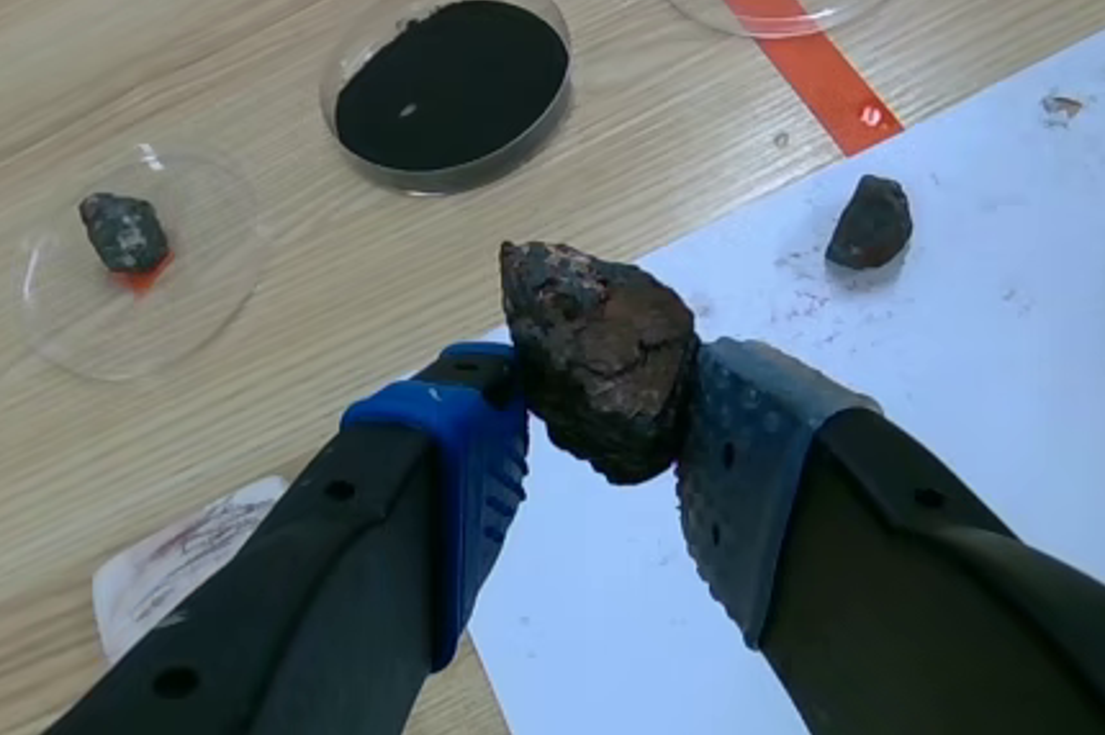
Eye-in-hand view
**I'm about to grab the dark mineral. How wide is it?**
~2.0 centimetres.

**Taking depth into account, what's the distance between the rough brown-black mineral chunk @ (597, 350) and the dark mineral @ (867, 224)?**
~17.7 centimetres.

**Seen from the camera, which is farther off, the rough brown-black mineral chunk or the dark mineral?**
The dark mineral.

